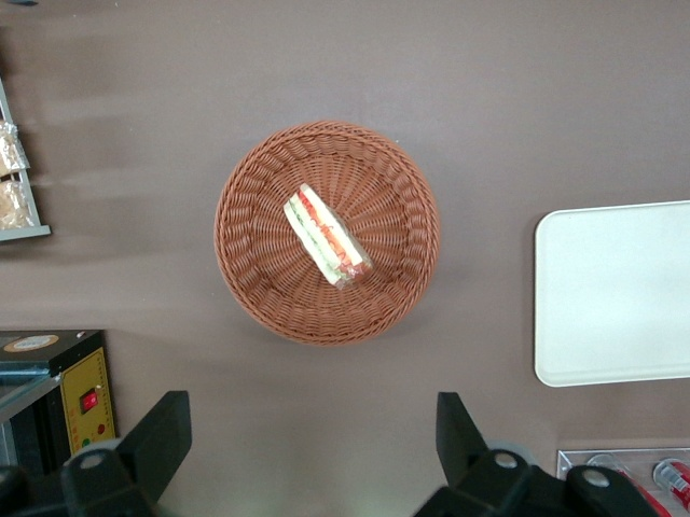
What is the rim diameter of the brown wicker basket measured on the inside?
0.274 m.
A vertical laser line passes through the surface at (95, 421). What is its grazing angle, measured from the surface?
0 degrees.
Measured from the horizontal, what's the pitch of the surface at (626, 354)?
0 degrees.
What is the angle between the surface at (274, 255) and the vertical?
88 degrees.
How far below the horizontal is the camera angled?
80 degrees.
